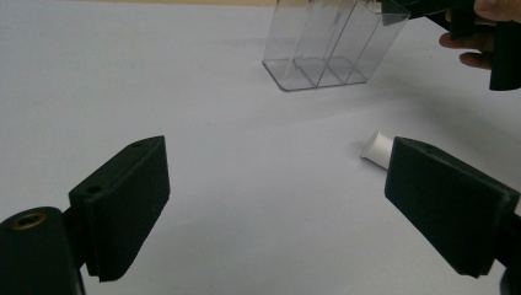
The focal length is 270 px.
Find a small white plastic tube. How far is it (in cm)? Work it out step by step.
Position in the image: (376, 150)
Edges: (373, 161), (385, 137)
Span in pixels = √((385 − 373)² + (161 − 137)²) = 27 px
Real span ≈ 2.3 cm
Depth = focal length × real span ÷ span in pixels = 270 × 2.3 ÷ 27 = 23.0 cm
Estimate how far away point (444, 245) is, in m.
0.079
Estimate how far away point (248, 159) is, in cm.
21.5
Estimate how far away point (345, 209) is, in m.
0.203
